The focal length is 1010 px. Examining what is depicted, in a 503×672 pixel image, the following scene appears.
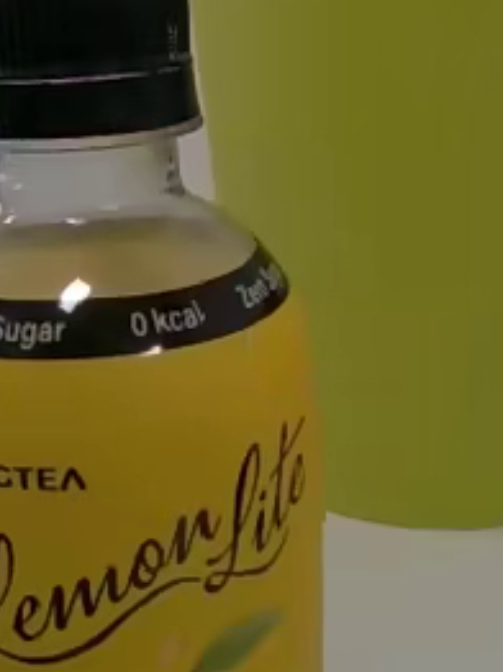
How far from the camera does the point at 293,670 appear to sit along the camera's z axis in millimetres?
141

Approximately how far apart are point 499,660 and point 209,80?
0.730 feet

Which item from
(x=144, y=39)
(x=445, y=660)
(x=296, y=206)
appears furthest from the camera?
(x=296, y=206)

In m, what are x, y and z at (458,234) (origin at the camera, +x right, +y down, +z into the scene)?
(0.068, -0.034, 0.340)

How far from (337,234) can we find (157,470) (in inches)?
9.55

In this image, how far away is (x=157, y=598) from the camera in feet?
0.40

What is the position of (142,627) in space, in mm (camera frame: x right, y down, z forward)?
(-13, 36, 123)

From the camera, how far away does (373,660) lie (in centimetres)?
31.3

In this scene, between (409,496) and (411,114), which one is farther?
(409,496)

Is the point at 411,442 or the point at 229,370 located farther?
the point at 411,442

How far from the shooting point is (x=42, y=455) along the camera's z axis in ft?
0.38

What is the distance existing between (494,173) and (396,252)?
0.04 m

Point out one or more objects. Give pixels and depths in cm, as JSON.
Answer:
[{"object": "bottle", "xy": [114, 657], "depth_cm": 12.4}]

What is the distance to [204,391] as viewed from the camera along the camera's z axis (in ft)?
0.39

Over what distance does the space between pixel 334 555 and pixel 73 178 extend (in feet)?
0.89

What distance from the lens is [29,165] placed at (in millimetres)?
121

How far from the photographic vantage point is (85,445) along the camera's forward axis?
0.377 feet

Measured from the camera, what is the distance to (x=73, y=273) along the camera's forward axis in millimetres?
119
